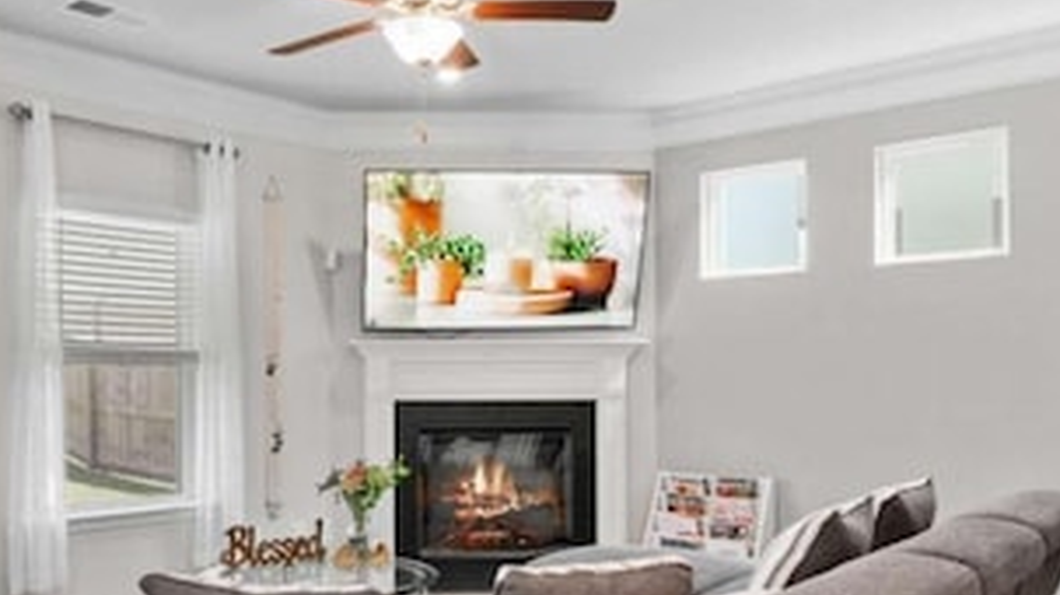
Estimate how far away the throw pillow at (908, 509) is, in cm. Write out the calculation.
Opposite edges: (931, 479), (873, 548)
True size ≈ 27.9 cm
Size in the image = √((931 - 873)² + (548 - 479)²) = 90 px
Focal length ≈ 1090 px
Distance = focal length × true size / size in the image = 1090 × 27.9 / 90 = 337.9 cm
